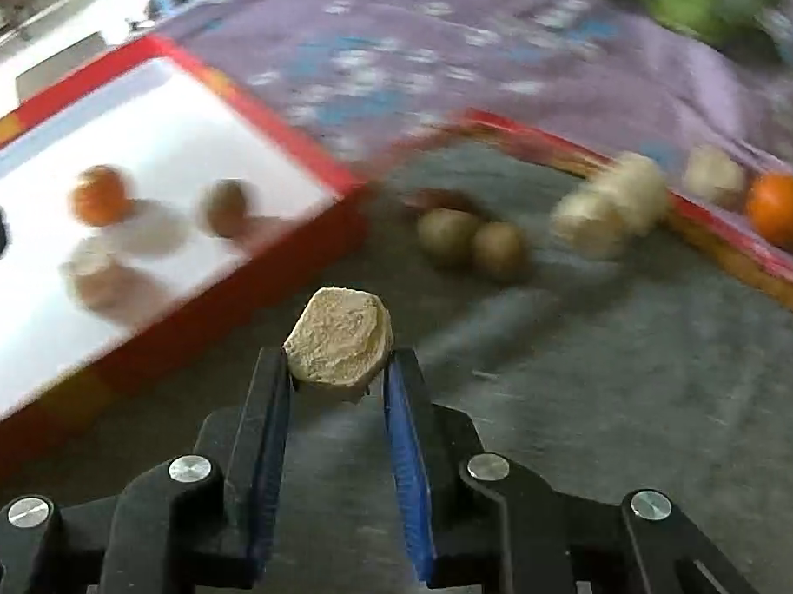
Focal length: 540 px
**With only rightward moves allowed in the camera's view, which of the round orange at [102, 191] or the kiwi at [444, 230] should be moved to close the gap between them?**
the round orange

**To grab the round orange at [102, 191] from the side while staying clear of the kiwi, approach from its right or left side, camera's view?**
left

